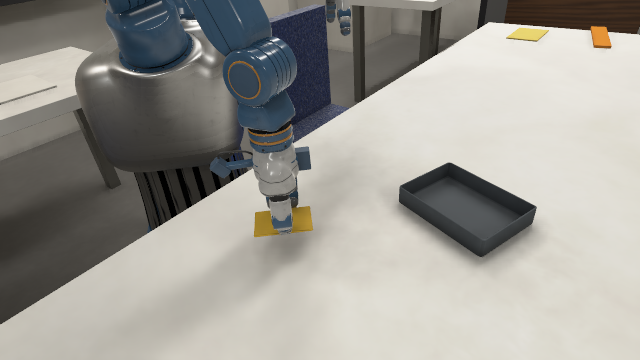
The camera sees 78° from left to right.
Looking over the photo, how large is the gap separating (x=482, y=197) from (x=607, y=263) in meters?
0.205

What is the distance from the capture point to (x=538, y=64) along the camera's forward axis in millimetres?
1250

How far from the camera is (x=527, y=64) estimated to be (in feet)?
4.126

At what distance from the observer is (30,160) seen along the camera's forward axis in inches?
102.52

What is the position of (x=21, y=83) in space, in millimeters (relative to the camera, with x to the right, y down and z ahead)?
(-1117, -361, 1484)

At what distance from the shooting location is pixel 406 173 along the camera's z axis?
0.793 m

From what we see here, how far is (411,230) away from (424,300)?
0.466 ft

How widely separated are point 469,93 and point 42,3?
2.785 meters

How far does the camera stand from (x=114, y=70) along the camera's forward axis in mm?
829

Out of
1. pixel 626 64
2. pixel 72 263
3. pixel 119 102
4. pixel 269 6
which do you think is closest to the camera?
pixel 119 102

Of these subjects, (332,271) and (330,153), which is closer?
(332,271)

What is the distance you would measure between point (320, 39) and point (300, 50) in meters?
0.127

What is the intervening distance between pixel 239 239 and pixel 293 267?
4.64 inches

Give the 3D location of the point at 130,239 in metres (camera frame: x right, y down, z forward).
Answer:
(-0.891, 0.280, 1.863)

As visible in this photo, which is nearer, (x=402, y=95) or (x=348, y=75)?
(x=402, y=95)

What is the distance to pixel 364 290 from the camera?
1.824 ft

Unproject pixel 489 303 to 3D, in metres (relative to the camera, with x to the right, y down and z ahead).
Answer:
(0.224, 0.163, 0.523)

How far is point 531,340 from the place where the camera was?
47.5 cm

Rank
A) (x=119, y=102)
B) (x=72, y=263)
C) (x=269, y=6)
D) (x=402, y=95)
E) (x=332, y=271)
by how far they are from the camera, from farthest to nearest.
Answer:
(x=269, y=6) → (x=72, y=263) → (x=402, y=95) → (x=119, y=102) → (x=332, y=271)

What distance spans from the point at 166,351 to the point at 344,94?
283.3 cm

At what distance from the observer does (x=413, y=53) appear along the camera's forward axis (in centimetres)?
391.0

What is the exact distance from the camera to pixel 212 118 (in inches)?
35.56

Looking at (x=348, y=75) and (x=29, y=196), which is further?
(x=348, y=75)
